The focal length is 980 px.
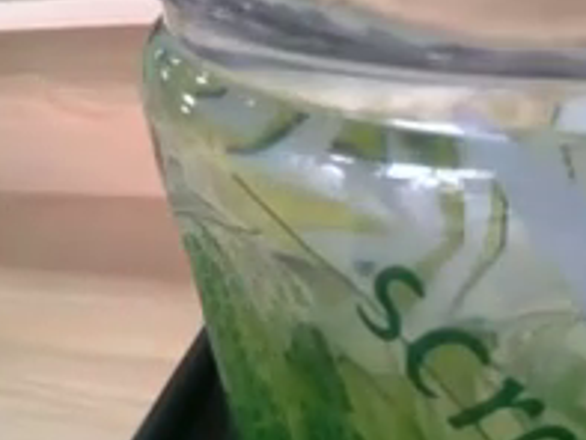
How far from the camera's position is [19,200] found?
882 mm

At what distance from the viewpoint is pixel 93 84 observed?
2.697ft

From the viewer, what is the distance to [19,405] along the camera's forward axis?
0.545 meters

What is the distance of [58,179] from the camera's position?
88.8 centimetres

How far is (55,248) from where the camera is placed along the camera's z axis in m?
0.759
